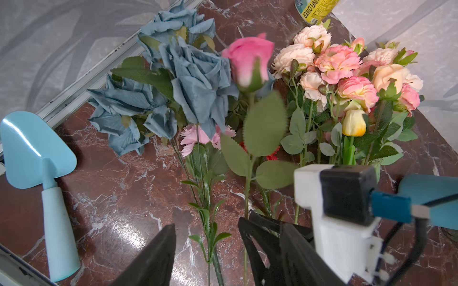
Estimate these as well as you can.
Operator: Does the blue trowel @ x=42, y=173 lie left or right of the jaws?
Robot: Left.
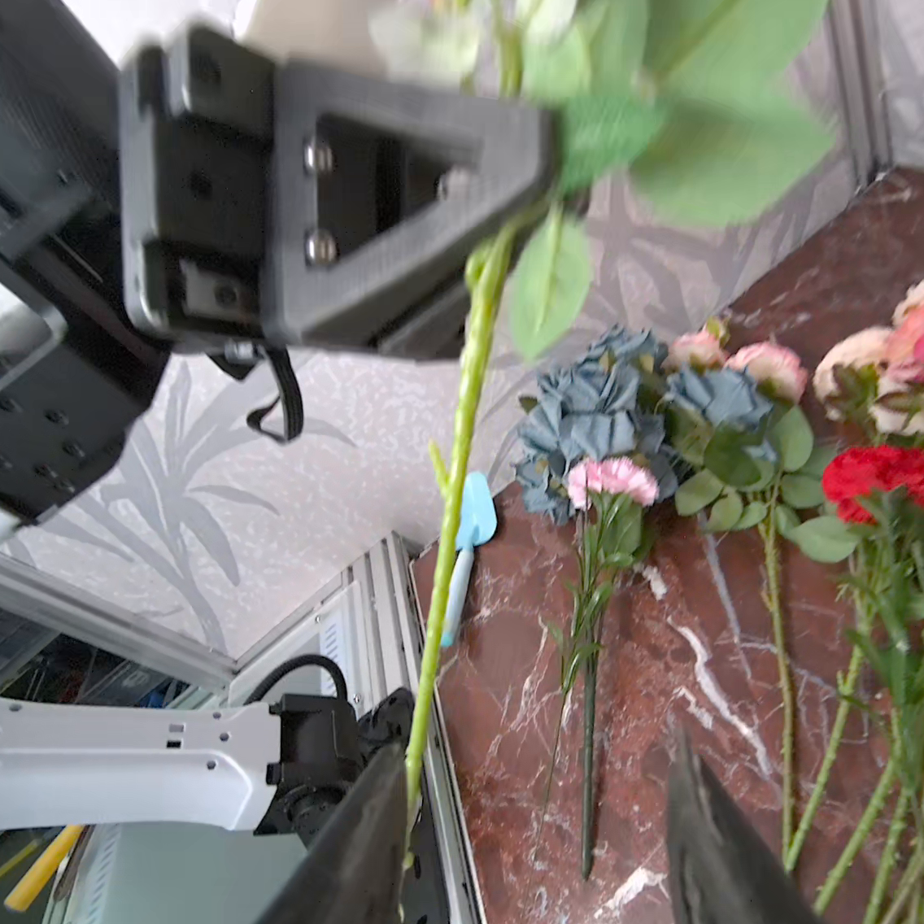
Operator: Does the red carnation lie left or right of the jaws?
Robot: Right.
